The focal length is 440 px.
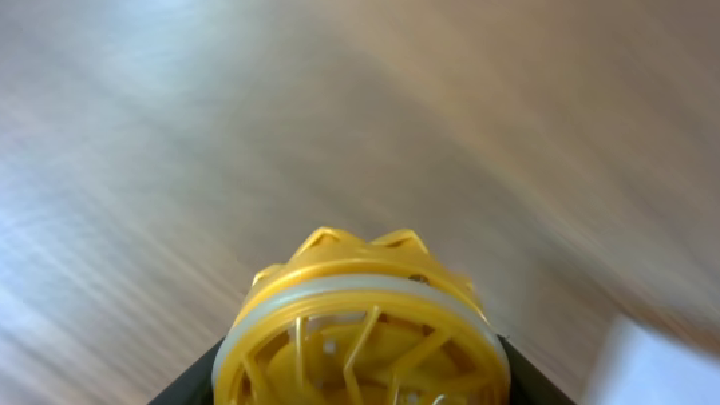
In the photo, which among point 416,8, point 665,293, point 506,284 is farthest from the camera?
point 665,293

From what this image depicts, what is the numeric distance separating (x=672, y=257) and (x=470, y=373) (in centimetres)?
26.2

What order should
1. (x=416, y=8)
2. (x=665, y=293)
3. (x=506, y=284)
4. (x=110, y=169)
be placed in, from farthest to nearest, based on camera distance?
(x=665, y=293), (x=506, y=284), (x=416, y=8), (x=110, y=169)

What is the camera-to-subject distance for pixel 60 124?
194mm

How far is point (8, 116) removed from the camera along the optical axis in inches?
7.46

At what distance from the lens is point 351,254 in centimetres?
7.8

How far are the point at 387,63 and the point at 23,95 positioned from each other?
0.17 metres

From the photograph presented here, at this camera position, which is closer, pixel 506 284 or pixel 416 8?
pixel 416 8

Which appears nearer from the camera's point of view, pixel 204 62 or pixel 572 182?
pixel 204 62

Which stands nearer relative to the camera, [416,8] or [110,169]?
[110,169]

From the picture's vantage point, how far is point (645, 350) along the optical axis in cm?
27.0

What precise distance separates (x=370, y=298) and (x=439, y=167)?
6.64 inches

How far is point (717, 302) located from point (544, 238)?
0.14 meters

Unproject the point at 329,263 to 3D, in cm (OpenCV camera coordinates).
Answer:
(-0.5, 1.1, 7.6)

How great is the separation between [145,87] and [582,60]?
0.23 metres

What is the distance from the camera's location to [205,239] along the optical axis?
0.693 ft

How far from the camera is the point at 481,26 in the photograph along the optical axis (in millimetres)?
228

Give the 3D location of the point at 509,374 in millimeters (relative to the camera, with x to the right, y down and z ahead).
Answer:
(26, 30, 75)

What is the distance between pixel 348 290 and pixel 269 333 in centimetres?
1.5

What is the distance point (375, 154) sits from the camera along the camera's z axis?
0.733 ft

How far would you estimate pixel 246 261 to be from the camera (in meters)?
0.22

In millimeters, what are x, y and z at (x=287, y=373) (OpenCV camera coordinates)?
(-12, 29, 72)

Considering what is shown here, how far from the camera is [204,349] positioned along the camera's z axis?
8.53 inches
